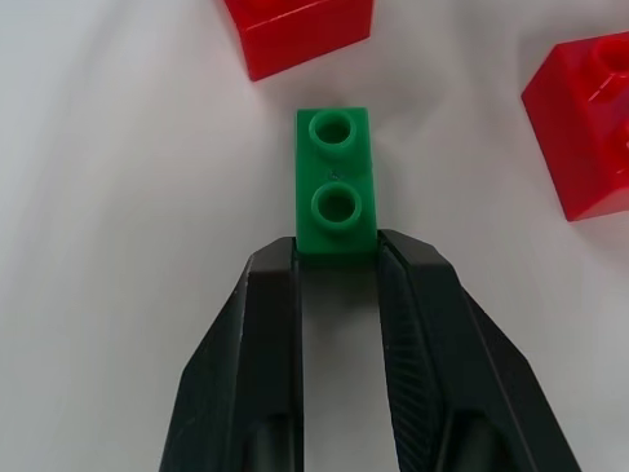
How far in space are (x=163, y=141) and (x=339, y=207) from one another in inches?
2.15

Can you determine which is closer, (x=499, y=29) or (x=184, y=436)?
(x=184, y=436)

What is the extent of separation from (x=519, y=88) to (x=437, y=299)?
2.99 inches

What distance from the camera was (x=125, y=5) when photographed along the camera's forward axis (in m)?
0.138

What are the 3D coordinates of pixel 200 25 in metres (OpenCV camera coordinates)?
(-0.031, -0.057, 0.134)

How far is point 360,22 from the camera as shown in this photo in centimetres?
11.9

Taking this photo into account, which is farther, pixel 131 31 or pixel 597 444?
pixel 131 31

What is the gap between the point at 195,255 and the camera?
0.117 metres

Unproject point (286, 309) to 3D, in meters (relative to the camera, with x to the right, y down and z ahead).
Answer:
(-0.004, 0.010, 0.070)

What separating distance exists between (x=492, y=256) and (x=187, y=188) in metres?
0.072

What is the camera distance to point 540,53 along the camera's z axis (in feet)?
0.412

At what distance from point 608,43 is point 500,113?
27 millimetres

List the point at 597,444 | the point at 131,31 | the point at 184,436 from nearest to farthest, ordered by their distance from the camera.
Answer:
the point at 184,436, the point at 597,444, the point at 131,31

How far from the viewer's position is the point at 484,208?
0.115m

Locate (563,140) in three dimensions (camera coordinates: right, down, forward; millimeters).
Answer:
(54, -21, 109)

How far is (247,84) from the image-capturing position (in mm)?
129

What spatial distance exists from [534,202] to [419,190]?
0.086 feet

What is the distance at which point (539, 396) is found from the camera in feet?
0.207

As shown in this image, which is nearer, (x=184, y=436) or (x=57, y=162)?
(x=184, y=436)

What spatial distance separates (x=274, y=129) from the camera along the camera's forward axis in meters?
0.124

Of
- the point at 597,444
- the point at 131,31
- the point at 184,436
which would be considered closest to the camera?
the point at 184,436

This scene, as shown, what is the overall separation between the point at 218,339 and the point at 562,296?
0.077 meters

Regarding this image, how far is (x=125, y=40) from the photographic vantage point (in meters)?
0.135
